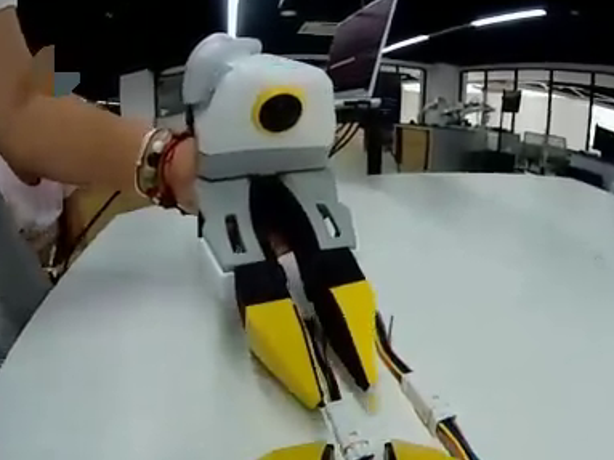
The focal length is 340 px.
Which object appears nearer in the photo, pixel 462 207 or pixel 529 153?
pixel 462 207

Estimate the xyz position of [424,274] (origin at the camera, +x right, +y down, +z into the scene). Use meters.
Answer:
(0.093, 0.034, 0.258)

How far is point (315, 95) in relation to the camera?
16.7 cm

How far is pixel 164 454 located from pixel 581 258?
0.398m

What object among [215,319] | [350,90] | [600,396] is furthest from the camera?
[350,90]

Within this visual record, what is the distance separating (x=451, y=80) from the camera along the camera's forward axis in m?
5.597

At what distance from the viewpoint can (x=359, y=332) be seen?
0.475ft

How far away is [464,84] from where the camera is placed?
5.557m

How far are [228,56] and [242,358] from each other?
0.552 ft

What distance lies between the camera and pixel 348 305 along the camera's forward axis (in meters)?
0.151

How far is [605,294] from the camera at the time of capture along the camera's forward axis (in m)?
0.207

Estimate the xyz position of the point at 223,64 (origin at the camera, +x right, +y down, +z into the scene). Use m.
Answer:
(-0.047, -0.091, 0.165)

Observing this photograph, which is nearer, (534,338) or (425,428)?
(425,428)

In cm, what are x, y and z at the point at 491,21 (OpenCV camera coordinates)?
(243.8, -319.9, 371.1)

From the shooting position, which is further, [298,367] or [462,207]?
[462,207]

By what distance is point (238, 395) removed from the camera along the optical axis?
151mm

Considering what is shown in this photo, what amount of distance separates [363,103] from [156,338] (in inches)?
20.47

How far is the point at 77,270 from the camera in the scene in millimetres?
334

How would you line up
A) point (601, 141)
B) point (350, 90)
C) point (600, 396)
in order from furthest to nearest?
point (601, 141) → point (350, 90) → point (600, 396)

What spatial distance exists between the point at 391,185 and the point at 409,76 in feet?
20.172

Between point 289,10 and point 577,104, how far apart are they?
4.814 m

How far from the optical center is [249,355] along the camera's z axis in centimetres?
18.1

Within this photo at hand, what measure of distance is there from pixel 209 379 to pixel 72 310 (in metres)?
0.180
